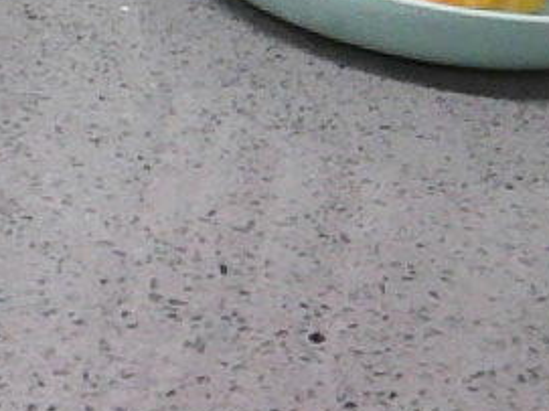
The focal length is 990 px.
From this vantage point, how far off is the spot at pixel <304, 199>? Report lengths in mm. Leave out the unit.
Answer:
246
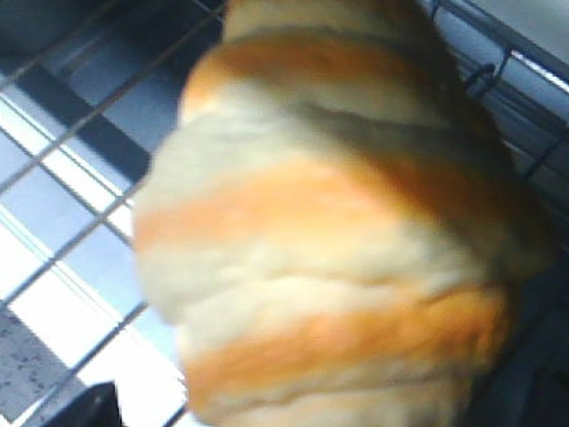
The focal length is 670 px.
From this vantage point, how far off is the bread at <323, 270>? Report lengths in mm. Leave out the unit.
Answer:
108
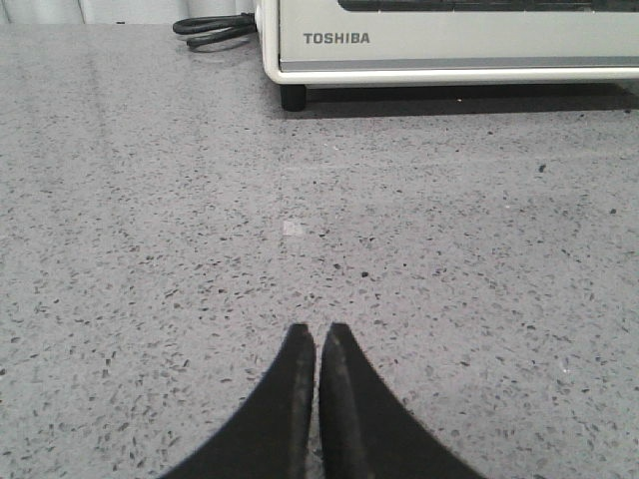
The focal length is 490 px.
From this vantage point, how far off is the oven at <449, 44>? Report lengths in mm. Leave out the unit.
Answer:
310
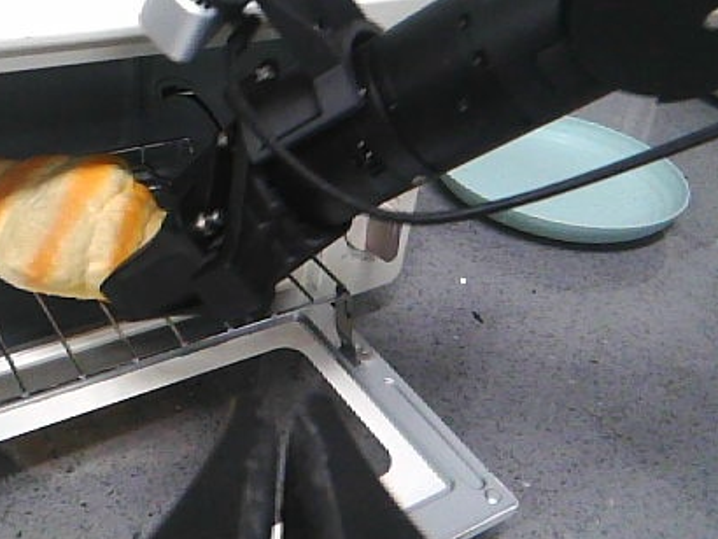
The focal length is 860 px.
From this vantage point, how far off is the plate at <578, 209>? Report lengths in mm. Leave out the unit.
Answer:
665
